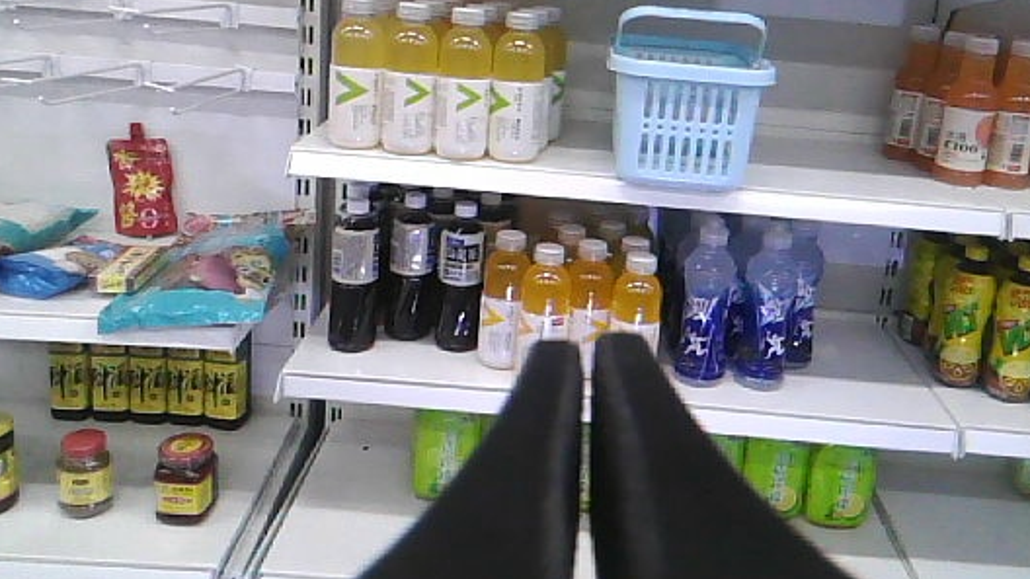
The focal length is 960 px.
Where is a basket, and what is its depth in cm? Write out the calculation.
Location: (685, 135)
Edges: (614, 94), (760, 105)
Size in the image = sqrt((760 - 614)**2 + (105 - 94)**2) = 146 px
True size ~ 16.8 cm
Distance from the camera = focal length * true size / size in the image = 960 * 16.8 / 146 = 110.5 cm
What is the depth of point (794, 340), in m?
1.362
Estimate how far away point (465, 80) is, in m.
1.136
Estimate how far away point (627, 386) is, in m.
0.108
